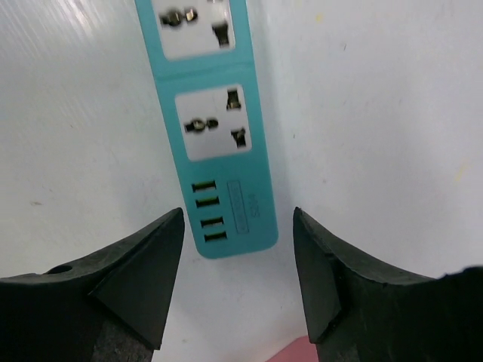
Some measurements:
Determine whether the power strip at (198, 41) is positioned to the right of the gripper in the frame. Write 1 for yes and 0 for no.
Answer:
0
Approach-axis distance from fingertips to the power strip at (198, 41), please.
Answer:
approx. 0.056 metres
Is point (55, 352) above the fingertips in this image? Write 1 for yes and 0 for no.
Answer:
0
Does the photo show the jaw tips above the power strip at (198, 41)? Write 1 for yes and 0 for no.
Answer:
0
